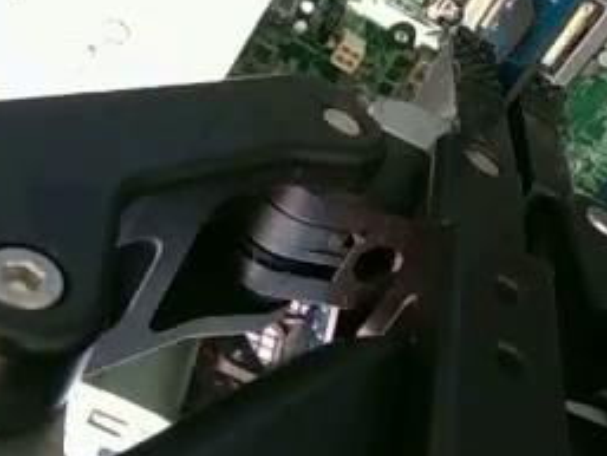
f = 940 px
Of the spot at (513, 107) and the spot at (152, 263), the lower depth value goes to the spot at (152, 263).
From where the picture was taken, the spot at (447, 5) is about 34.8 cm away.
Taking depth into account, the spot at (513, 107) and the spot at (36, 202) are 8.8 cm apart.
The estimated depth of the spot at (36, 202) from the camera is 8.3 cm.
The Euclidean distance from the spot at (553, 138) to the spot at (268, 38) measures 24.3 cm.
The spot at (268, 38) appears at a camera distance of 37.1 cm.
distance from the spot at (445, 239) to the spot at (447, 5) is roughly 26.6 cm
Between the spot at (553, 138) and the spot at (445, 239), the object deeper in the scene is the spot at (553, 138).
